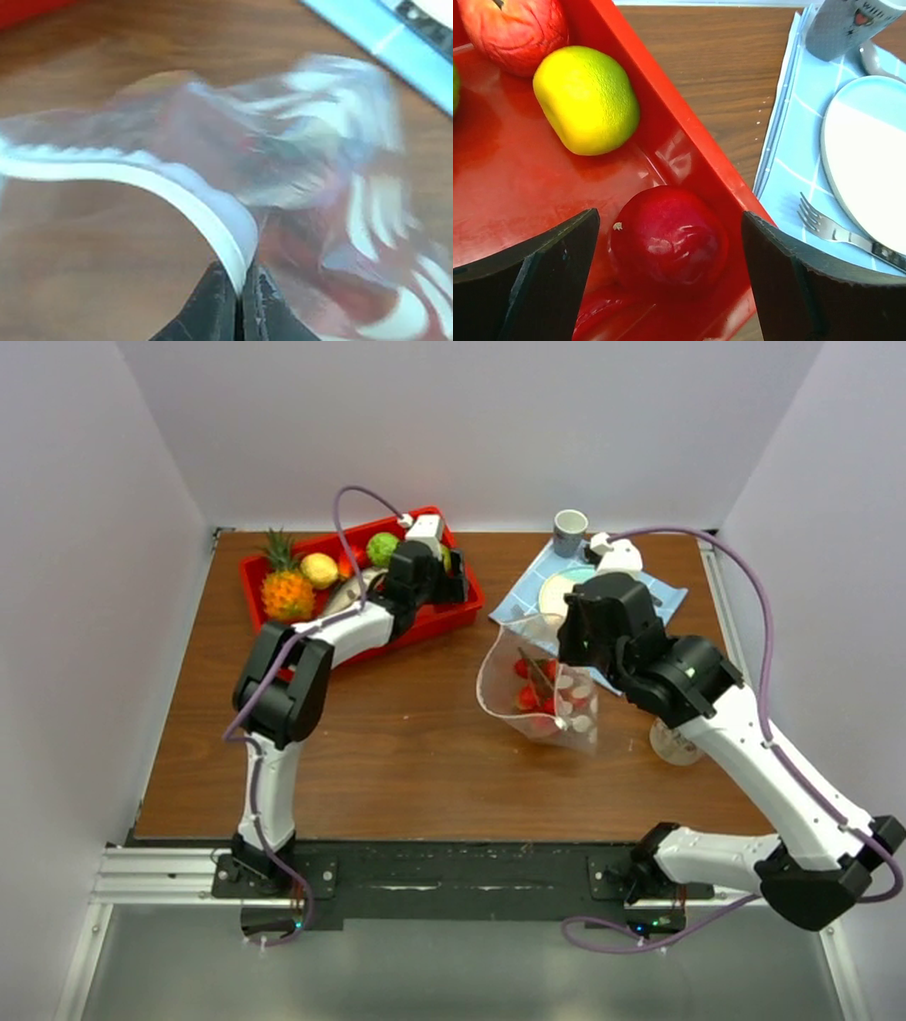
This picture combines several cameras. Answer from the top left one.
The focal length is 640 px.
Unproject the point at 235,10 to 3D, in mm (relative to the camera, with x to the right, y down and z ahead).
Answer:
(7, -117, 477)

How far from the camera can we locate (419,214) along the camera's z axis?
427 mm

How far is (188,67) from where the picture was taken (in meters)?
0.477

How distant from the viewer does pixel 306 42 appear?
46.2 centimetres

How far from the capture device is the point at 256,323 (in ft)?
0.342

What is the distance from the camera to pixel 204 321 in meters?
0.105

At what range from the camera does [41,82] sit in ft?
1.638

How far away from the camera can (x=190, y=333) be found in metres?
0.099

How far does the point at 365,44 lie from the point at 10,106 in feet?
0.889

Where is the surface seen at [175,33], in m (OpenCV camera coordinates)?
(-0.038, -0.101, 0.484)

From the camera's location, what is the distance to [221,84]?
470mm

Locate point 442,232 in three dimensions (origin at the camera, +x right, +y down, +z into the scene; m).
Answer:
(0.144, 0.041, 0.422)

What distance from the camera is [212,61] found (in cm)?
47.4
